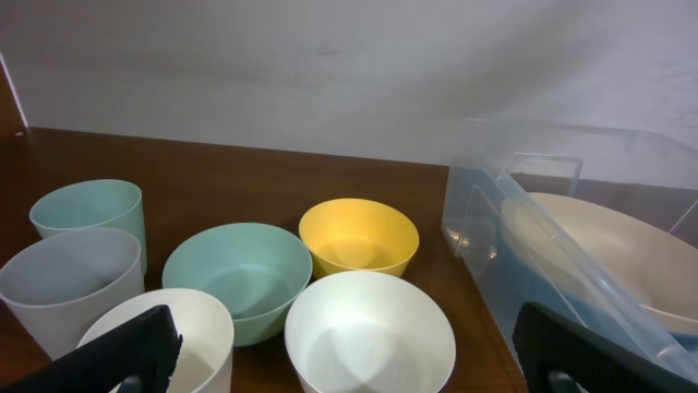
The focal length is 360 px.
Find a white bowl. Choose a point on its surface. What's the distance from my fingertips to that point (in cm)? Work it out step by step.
Where the fingertips would meet: pixel (346, 322), depth ≈ 9.5 cm
White bowl: pixel (372, 342), depth ≈ 28.7 cm
Ahead = object depth − fingertip depth = 28.7 − 9.5 = 19.2 cm
Right of the fingertips ≈ 1.9 cm
Down from the fingertips ≈ 8.4 cm
Straight-line distance = √(ahead² + right² + down²) = √(19.2² + 1.9² + 8.4²) = 21.0 cm
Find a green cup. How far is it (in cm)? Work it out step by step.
Pixel: (93, 203)
Edges: (46, 195), (144, 231)
Apparent size = √((144 − 46)² + (231 − 195)²) = 104 px
Physical size ≈ 8.2 cm
Depth = focal length × physical size ÷ apparent size = 360 × 8.2 ÷ 104 = 28.4 cm
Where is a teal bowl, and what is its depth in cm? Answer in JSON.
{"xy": [243, 262], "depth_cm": 34.8}
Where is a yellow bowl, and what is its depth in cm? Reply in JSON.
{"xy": [360, 236], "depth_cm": 41.0}
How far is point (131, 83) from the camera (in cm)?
57.2
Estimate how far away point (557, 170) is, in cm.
44.6
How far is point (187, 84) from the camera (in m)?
0.57
